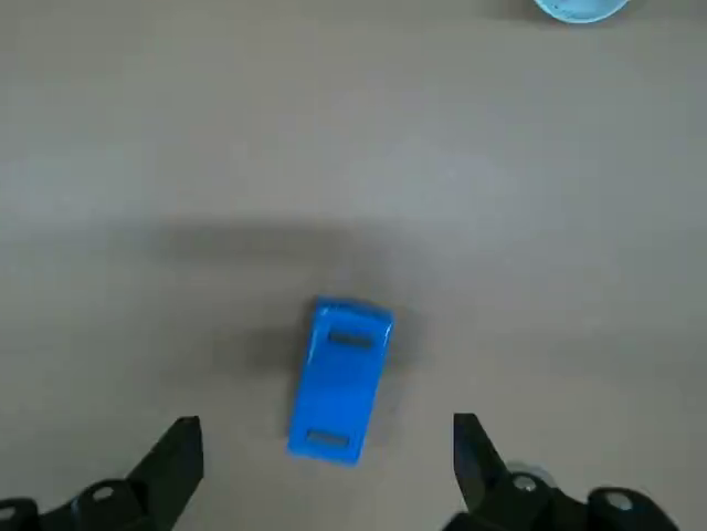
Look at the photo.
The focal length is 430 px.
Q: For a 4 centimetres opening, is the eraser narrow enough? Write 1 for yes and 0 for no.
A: 0
